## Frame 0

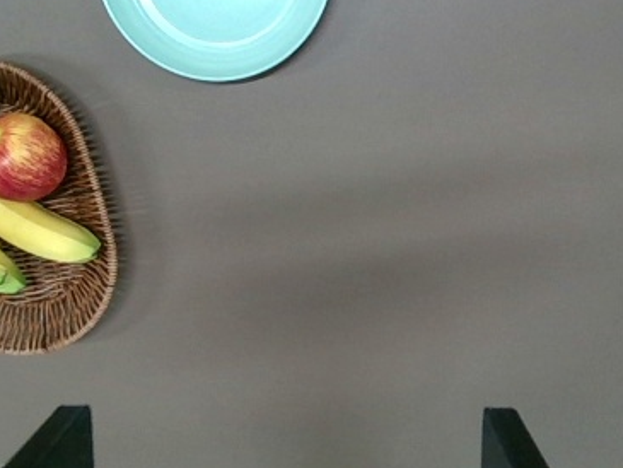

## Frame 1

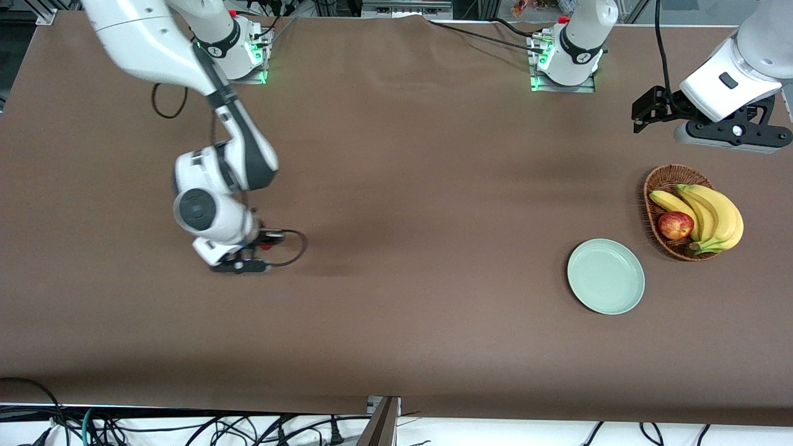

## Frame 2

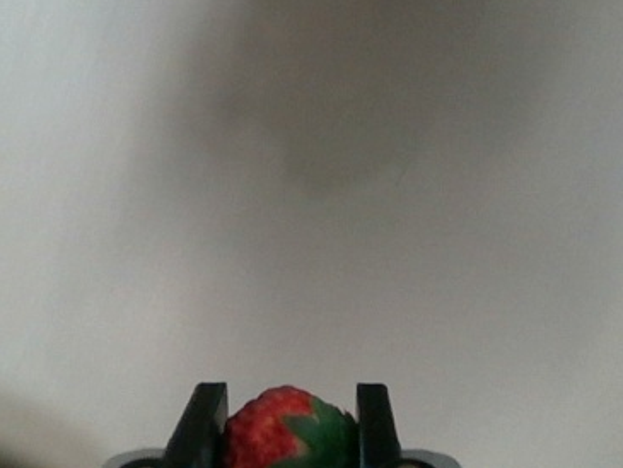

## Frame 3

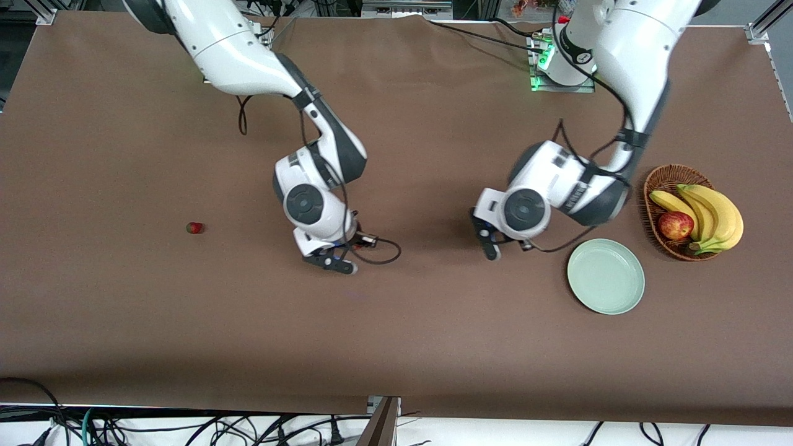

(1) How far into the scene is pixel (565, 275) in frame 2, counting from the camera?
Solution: 10.8 in
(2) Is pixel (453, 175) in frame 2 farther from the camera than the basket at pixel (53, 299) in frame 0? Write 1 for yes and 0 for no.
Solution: 0
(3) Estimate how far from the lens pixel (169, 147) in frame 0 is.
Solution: 23.6 in
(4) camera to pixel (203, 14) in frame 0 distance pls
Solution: 21.8 in
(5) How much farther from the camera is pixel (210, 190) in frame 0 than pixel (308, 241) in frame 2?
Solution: 14.1 in
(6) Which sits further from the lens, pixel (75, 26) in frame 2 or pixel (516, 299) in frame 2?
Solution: pixel (516, 299) in frame 2
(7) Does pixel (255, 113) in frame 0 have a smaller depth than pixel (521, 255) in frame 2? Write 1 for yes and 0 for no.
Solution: 0
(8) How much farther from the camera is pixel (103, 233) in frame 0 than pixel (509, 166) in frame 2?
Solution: 14.3 in
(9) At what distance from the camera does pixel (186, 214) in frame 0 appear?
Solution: 24.3 in
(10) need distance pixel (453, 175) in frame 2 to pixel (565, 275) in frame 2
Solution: 2.8 in
